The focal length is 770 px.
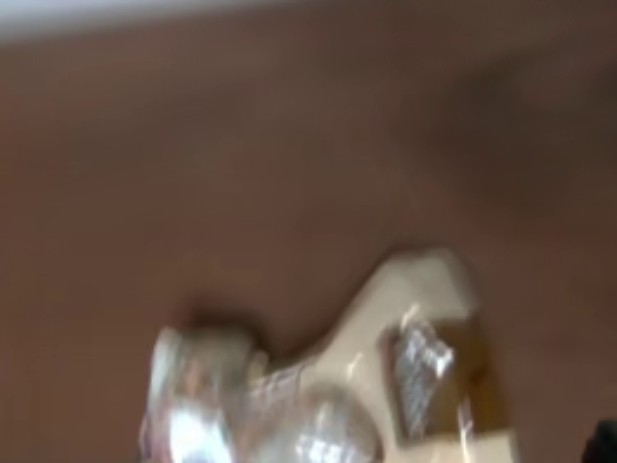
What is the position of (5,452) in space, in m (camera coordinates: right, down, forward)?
(-0.213, 0.155, 0.523)

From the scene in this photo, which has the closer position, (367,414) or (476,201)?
(367,414)

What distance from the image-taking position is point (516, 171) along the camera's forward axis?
1.693 ft

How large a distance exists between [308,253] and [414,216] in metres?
0.075

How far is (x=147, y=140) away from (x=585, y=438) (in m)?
0.361

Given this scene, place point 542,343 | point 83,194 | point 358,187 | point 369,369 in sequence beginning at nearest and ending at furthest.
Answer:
point 369,369
point 542,343
point 358,187
point 83,194

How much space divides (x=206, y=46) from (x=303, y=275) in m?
0.210

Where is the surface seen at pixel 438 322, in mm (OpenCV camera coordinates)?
(74, 53, 460)

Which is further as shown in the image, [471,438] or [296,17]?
[296,17]

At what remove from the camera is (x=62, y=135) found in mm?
605

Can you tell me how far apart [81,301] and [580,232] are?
1.118 ft

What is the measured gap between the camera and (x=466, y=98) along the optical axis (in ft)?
1.772

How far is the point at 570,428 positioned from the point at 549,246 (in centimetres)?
10.9

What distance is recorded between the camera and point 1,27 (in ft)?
2.172

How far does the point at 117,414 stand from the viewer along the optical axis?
0.516 m

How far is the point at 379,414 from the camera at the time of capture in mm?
447

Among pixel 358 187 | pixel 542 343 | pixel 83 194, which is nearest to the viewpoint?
pixel 542 343

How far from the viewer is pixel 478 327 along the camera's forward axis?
0.486 m

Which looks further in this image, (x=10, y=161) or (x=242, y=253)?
(x=10, y=161)

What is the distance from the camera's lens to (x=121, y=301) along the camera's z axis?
54.3 centimetres

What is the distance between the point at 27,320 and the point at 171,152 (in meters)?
0.165

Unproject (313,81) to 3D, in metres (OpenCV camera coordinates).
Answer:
(0.002, -0.112, 0.571)

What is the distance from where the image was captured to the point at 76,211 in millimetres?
577
